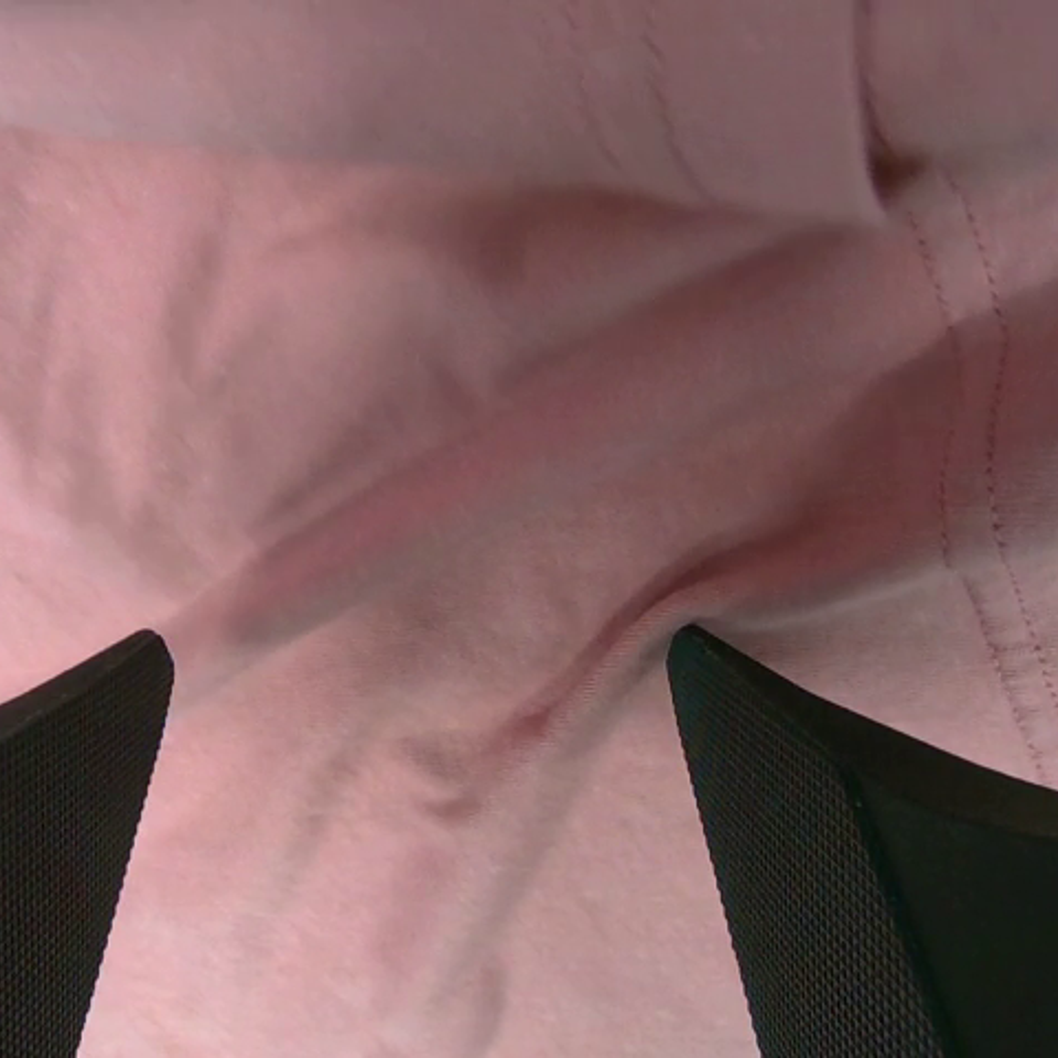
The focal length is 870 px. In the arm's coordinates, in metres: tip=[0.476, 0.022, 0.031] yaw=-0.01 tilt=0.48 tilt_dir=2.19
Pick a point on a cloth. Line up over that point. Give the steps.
Cloth: at (406, 353)
Where the gripper would land: (438, 605)
Offset right in the picture ≈ -0.003 m
Offset up in the picture ≈ 0.048 m
Picture right, in the arm's axes = (cos(yaw), sin(yaw)) = (cos(-0.01), sin(-0.01)) = (1.000, -0.010)
Picture up, in the arm's axes = (-sin(yaw), cos(yaw)) = (0.010, 1.000)
Move = offset right × picture right + offset up × picture up = -0.003 × (1.000, -0.010) + 0.048 × (0.010, 1.000) = (-0.003, 0.048) m
Target = tip + move = (0.476, 0.022) + (-0.003, 0.048) = (0.473, 0.070) m
Length of the move = √((-0.003)² + 0.048²) = 0.048 m
Lined up before moving (within 0.02 m)? 0.048 ≥ 0.02, so no
